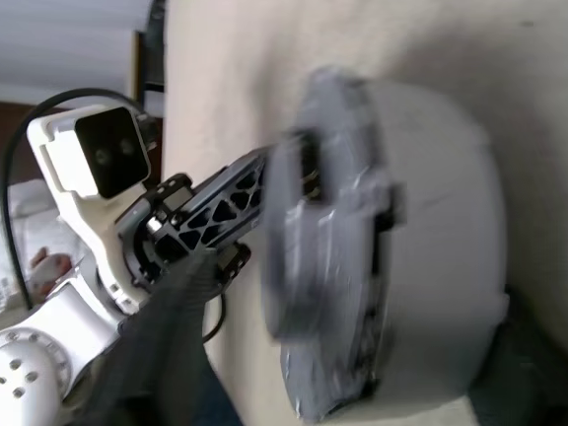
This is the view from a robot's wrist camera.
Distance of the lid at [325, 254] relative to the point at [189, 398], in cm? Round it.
I get 4 centimeters.
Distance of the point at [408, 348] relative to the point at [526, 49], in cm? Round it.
I get 7 centimeters.
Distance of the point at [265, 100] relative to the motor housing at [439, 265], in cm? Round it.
I get 18 centimeters.
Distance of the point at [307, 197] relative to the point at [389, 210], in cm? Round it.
I get 2 centimeters.
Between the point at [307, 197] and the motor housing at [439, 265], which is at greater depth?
The point at [307, 197], I'd say.
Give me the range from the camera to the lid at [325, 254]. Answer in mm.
77 millimeters, roughly.
